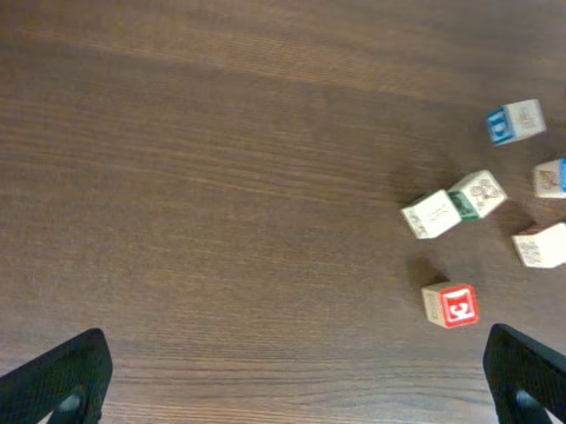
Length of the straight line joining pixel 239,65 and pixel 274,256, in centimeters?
16.9 centimeters
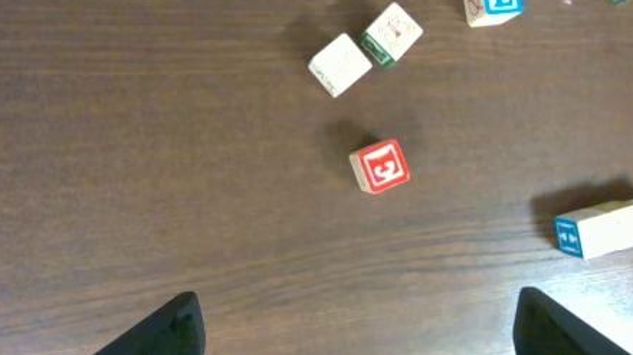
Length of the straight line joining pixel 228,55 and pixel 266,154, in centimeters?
7.6 centimeters
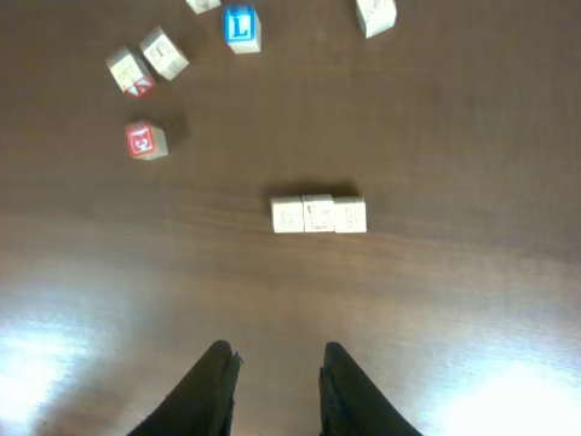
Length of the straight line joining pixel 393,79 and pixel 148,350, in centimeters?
41.1 centimeters
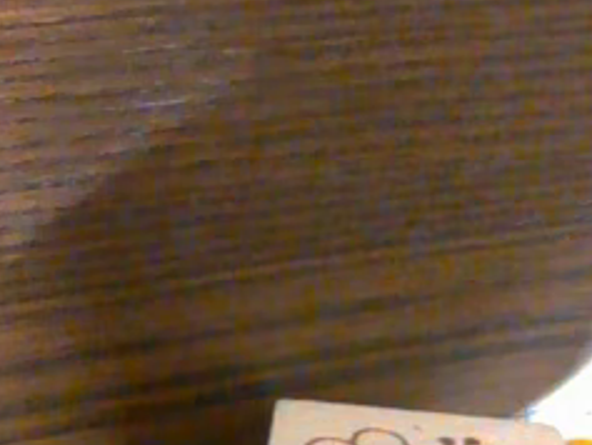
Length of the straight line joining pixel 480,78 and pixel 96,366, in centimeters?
5.3 centimeters
